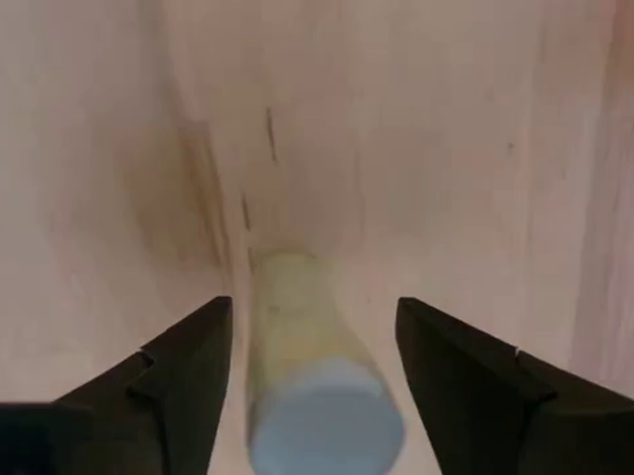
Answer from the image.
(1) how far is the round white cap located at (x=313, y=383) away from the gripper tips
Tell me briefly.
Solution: Right now, the round white cap located at (x=313, y=383) is 0.045 m from the gripper tips.
